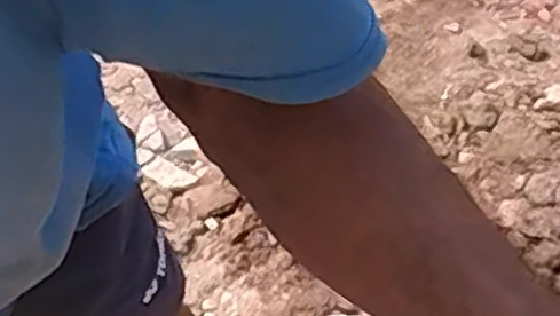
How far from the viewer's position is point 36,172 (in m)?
0.286

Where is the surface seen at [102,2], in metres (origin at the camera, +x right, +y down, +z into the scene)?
(-0.052, -0.045, 0.229)

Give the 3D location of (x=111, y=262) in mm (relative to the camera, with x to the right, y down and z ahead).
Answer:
(-146, 91, 673)

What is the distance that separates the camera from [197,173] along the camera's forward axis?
5.059 ft

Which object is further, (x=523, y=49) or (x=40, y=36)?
(x=523, y=49)

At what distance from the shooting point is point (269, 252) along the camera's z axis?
56.39 inches

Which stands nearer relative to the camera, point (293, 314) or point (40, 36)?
point (40, 36)

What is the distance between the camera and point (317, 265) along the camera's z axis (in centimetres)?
33.3

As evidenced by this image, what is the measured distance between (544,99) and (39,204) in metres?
1.449

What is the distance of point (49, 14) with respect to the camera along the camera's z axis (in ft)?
0.760

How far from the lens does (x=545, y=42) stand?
170.1 cm

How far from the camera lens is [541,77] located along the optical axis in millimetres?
1654

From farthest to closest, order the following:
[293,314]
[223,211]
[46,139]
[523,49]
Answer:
[523,49]
[223,211]
[293,314]
[46,139]

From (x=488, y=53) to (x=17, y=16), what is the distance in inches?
62.13

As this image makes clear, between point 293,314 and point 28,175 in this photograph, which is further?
point 293,314

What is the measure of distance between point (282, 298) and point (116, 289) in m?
0.728

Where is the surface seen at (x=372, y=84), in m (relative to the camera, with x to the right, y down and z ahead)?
(0.041, -0.032, 0.335)

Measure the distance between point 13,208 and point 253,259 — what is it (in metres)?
1.171

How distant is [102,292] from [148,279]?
4.3 centimetres

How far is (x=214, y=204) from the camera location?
4.953 ft

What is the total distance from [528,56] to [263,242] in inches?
29.45

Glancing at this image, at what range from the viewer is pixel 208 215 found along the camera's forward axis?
59.19 inches

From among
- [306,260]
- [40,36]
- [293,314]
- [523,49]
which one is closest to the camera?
[40,36]
